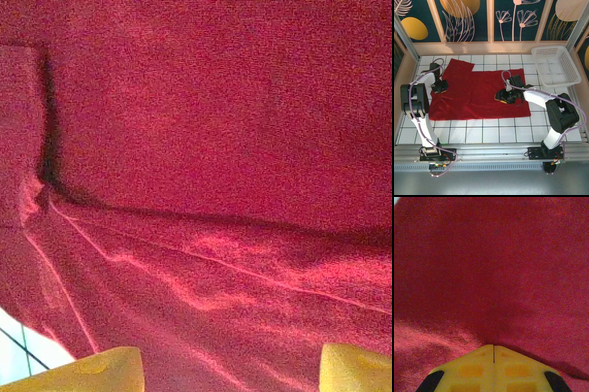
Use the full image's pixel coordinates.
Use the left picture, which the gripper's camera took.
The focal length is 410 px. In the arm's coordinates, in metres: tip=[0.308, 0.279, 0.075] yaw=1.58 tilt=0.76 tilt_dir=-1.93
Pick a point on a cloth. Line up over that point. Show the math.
Cloth: pixel (254, 118)
Where the gripper would land: (341, 293)
Offset right in the image ≈ -0.034 m
Offset up in the image ≈ 0.055 m
Image right, in the arm's axes = (cos(yaw), sin(yaw)) = (cos(1.58), sin(1.58)) = (-0.009, 1.000)
Image up, in the arm's axes = (-sin(yaw), cos(yaw)) = (-1.000, -0.009)
Move = offset right × image right + offset up × image up = -0.034 × (-0.009, 1.000) + 0.055 × (-1.000, -0.009) = (-0.055, -0.034) m
Target = tip + move = (0.308, 0.279) + (-0.055, -0.034) = (0.253, 0.245) m
Distance to move = √((-0.055)² + (-0.034)²) = 0.065 m
Lined up before moving (within 0.02 m)? 0.065 ≥ 0.02, so no
